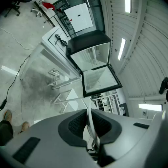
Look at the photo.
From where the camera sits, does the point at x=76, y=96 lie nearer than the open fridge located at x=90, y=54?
no
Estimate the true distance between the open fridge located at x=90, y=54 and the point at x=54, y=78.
972 mm
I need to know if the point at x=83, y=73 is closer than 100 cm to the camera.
yes
